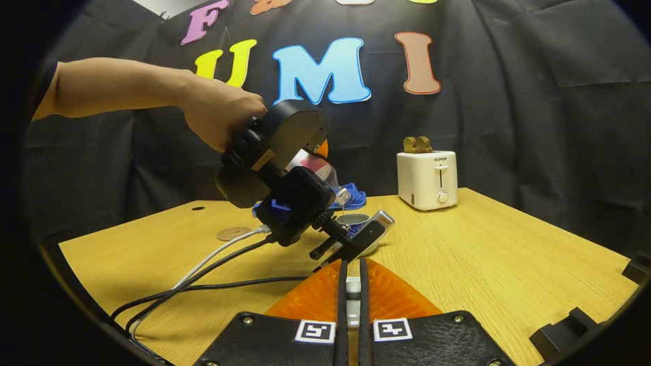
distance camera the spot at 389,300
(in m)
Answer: About 0.091 meters from the camera.
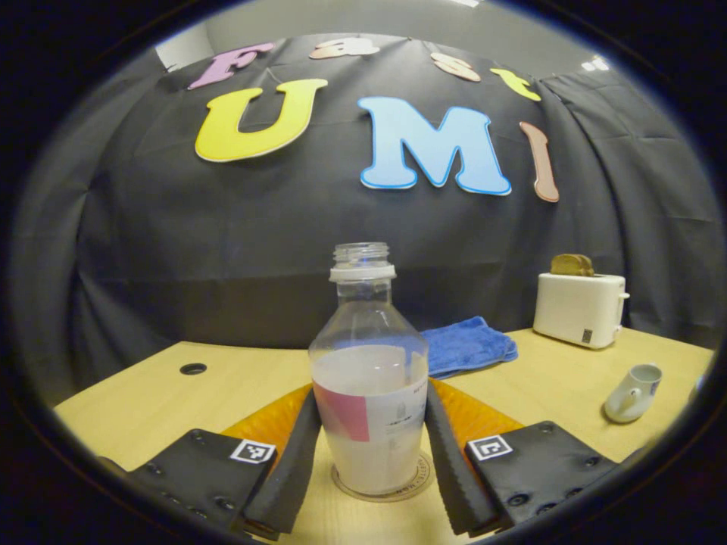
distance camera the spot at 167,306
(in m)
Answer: About 0.453 meters from the camera.
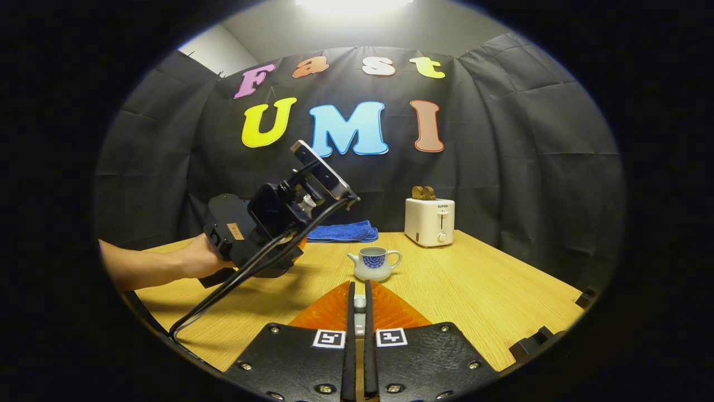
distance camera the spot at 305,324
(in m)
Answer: About 0.075 meters from the camera.
